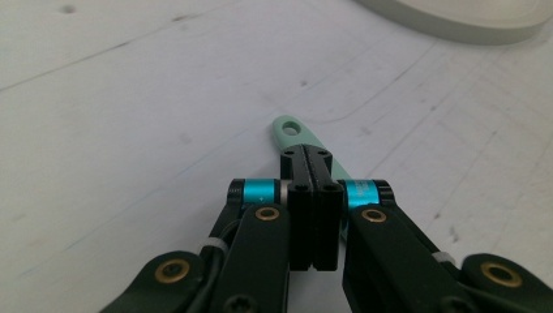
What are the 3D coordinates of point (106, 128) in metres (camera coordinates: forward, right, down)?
(0.112, -0.068, -0.011)

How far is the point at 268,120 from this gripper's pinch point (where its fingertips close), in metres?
0.03

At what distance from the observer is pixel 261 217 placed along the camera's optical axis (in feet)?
0.22

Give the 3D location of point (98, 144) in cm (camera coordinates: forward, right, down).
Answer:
(10.8, -6.9, -0.5)

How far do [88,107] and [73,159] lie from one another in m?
0.03

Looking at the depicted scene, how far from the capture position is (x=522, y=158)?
142mm

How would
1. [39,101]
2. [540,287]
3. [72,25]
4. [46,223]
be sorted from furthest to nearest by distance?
[72,25] → [39,101] → [46,223] → [540,287]

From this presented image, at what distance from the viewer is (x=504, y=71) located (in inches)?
7.06

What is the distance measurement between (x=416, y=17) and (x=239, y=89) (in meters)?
0.13

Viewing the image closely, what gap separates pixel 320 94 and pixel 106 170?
0.326 feet

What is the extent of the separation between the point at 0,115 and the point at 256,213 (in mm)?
112

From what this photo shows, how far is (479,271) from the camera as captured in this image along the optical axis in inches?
2.14

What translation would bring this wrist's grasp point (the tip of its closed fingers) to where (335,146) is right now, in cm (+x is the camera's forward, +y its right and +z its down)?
(1.3, 1.7, -1.2)

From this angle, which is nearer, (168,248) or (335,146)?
(168,248)

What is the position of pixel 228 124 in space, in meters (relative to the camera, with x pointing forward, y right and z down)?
(0.123, -0.021, -0.014)

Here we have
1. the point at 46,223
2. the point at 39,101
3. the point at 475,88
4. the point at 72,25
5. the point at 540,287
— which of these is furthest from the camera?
the point at 475,88

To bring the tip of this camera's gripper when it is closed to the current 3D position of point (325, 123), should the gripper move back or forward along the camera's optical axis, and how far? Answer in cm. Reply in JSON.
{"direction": "forward", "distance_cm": 1.9}

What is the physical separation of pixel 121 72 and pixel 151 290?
11.1 cm

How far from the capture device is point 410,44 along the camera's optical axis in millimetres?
177

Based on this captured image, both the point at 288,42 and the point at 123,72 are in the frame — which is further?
the point at 288,42

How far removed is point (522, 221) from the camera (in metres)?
0.12

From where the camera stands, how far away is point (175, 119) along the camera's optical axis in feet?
0.39

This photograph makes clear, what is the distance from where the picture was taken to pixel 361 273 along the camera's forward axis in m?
0.07

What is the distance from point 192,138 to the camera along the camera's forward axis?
4.59 inches

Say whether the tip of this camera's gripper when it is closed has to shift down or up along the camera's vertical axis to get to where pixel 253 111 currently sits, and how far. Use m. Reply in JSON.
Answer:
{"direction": "up", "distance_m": 0.028}

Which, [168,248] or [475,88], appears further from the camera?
[475,88]

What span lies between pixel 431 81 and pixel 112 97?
0.541ft
